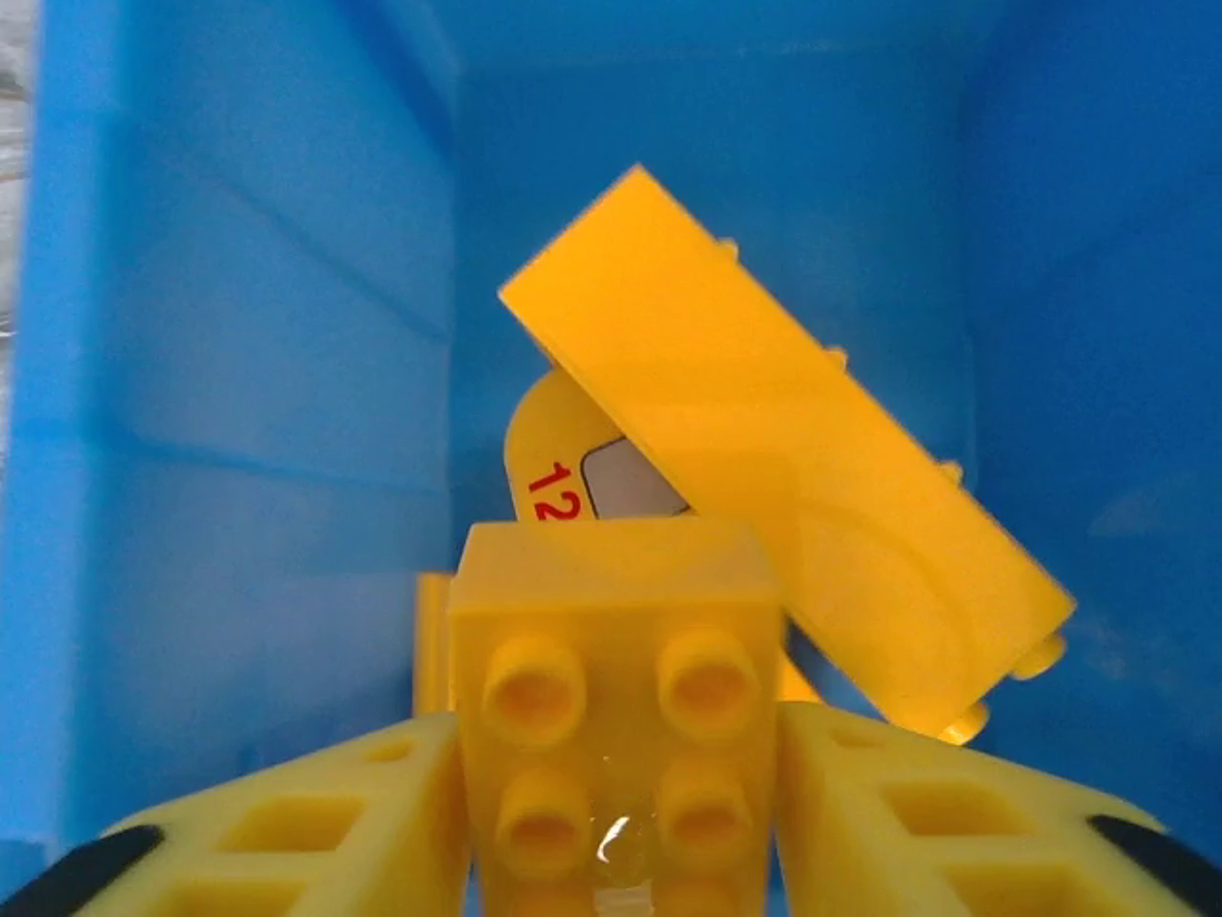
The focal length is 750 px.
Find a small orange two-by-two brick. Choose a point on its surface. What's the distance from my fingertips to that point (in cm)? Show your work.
Where the fingertips would meet: at (622, 741), depth: about 9.3 cm
Small orange two-by-two brick: at (615, 633), depth: about 7.3 cm
Forward = object depth - fingertip depth = 7.3 - 9.3 = -2.0 cm
Right of the fingertips: about -0.1 cm
Down from the fingertips: about -1.8 cm
Straight-line distance = sqrt(forward^2 + right^2 + down^2) = sqrt((-2.0)^2 + (-0.1)^2 + (-1.8)^2) = 2.7 cm
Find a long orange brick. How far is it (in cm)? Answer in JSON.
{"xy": [785, 459], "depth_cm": 11.4}
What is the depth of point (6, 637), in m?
0.08
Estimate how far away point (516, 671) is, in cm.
7.1
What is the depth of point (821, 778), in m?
0.07
